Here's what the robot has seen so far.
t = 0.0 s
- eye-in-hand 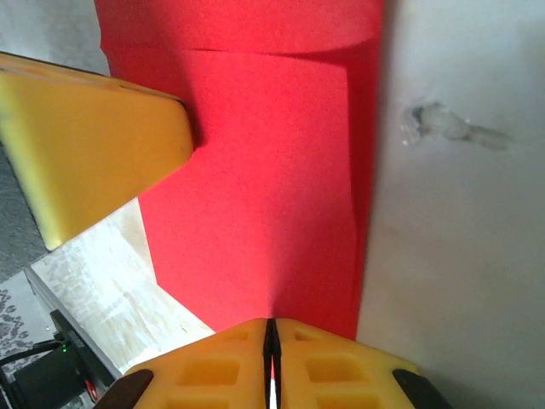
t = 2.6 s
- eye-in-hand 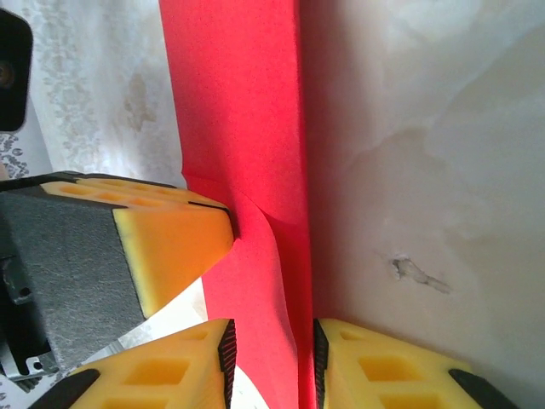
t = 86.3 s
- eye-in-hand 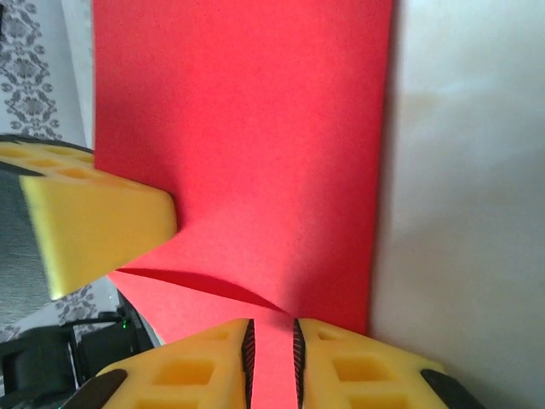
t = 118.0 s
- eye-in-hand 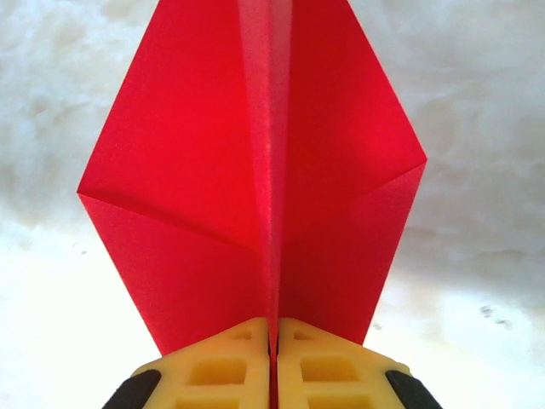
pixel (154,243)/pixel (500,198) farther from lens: Pixel (500,198).
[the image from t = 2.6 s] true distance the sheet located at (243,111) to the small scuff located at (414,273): 6.5 cm.
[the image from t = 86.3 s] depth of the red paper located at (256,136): 8.7 cm.
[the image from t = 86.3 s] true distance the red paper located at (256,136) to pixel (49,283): 6.9 cm.
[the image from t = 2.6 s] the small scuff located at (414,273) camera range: 7.3 cm.
